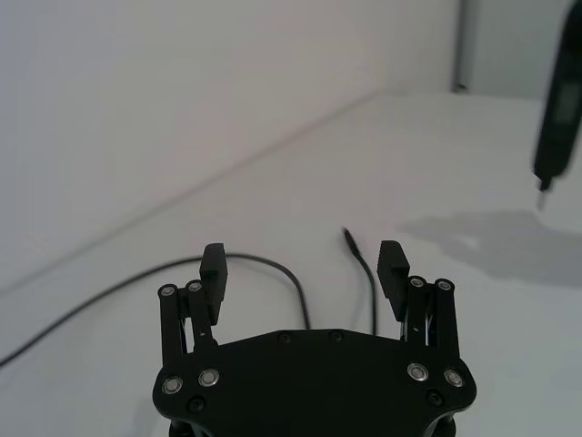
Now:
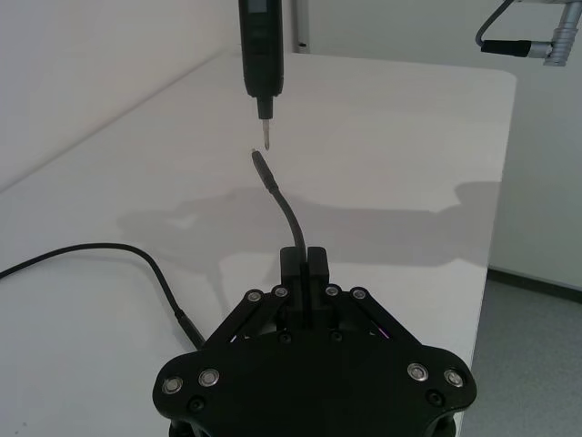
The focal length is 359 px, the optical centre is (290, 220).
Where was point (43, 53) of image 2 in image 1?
[236, 90]
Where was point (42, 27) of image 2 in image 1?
[239, 70]
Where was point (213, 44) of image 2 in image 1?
[371, 82]
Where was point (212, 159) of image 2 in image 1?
[365, 187]
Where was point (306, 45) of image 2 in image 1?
[467, 87]
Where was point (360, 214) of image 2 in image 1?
[527, 258]
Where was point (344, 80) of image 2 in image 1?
[510, 117]
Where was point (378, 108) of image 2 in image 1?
hidden
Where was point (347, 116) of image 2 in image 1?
[514, 154]
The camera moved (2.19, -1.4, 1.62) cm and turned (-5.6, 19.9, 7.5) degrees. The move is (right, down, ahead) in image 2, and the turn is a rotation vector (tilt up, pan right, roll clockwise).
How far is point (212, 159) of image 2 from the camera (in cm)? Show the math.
Match in image 1: (365, 187)
Lens distortion: small
Corrected for the turn = (365, 187) rotated by (5.6, -19.9, -7.5) degrees = (232, 150)
Disparity in x = 232 - 212 = 20 px
Pixels from centre = 232 - 290 = -58 px
Depth = (focal length * move right - pixels from centre * move ahead) / disparity = (359 * 2.19 - (-58) * 1.62) / 20 = (786.21 - (-93.96)) / 20 = 880.17 / 20 = 44.0 cm
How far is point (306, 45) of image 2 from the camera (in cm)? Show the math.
Match in image 1: (467, 87)
Lens distortion: small
Corrected for the turn = (467, 87) rotated by (5.6, -19.9, -7.5) degrees = (315, 47)
Disparity in x = 315 - 306 = 9 px, too small to triangulate
Depth ~ 87.9 cm
